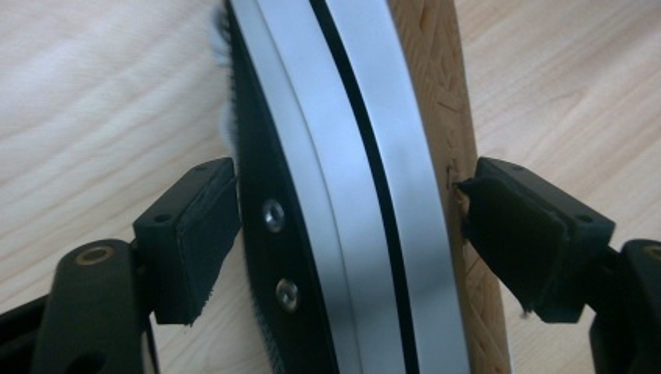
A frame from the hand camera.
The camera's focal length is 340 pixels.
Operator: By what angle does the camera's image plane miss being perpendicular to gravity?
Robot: 10 deg
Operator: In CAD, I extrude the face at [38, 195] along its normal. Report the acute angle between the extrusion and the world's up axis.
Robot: 0 deg
